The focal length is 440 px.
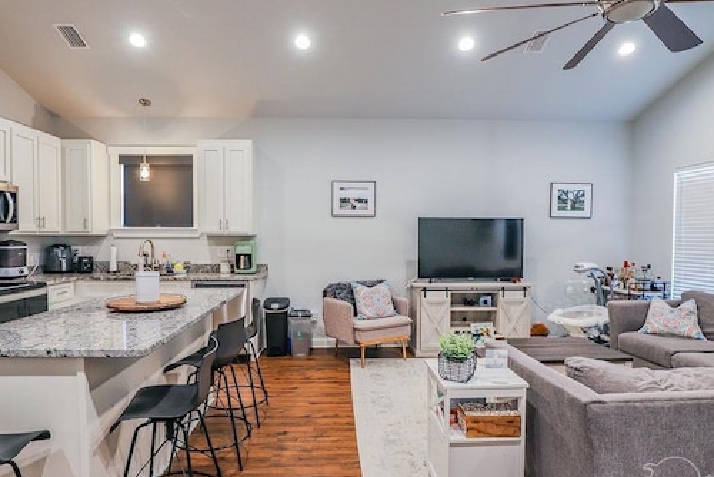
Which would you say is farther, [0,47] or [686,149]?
[686,149]

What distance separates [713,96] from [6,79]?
290 inches

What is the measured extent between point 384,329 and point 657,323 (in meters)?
2.55

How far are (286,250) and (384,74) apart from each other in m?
2.40

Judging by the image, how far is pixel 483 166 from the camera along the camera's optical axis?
5.75 metres

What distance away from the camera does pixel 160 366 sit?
269cm

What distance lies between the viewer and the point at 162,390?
2264 millimetres

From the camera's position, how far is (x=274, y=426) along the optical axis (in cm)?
325

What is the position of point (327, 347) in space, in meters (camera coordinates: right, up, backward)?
(-0.38, -1.39, -5.50)

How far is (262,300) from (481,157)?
3.35m

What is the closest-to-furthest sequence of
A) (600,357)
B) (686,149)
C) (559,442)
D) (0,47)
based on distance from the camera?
1. (559,442)
2. (600,357)
3. (0,47)
4. (686,149)

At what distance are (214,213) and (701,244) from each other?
5410 millimetres

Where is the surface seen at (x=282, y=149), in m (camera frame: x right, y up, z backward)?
(-0.96, 1.13, -5.52)

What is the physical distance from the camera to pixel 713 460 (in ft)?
6.20

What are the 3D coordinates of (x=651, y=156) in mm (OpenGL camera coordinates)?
(3630, 1009, -5576)

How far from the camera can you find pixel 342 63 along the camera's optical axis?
4.57m

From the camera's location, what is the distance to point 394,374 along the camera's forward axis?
4464mm

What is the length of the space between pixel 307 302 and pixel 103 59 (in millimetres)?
3482

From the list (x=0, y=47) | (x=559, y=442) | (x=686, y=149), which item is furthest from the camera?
(x=686, y=149)

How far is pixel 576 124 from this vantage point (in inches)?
230

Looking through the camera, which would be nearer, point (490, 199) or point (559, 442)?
point (559, 442)

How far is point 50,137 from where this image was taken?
182 inches

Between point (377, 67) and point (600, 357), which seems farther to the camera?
point (377, 67)
